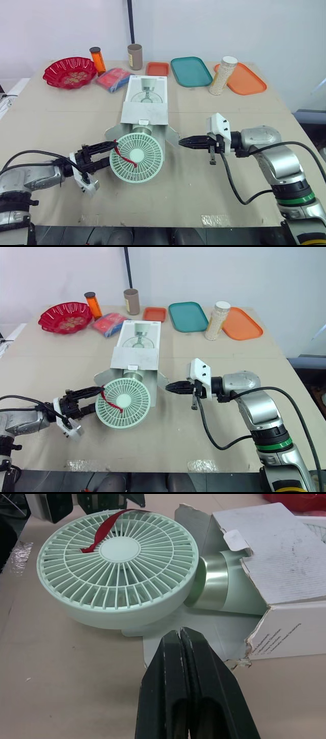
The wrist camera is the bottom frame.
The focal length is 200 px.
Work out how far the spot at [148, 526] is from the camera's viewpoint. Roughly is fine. ~0.20 m
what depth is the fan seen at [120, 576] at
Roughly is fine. ~0.16 m
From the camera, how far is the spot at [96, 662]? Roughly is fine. ~0.18 m
